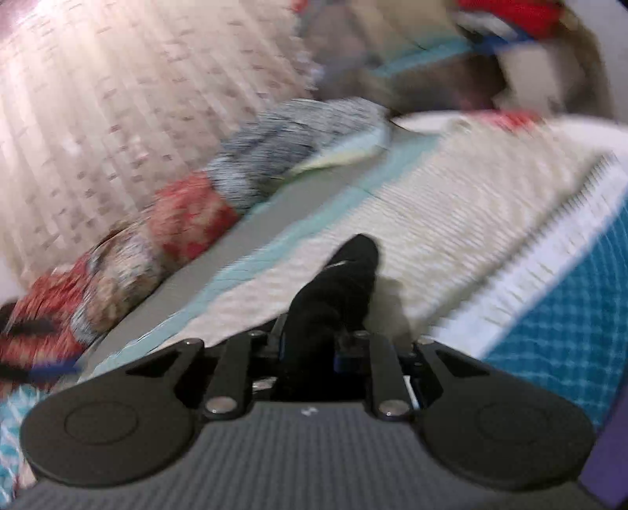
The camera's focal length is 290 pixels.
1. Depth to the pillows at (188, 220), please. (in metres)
0.705
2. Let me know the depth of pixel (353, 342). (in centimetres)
9.7
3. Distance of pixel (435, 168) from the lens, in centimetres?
40.4
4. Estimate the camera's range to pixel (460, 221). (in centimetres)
28.1
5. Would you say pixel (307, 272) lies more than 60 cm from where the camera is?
No
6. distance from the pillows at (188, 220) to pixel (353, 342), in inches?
27.6
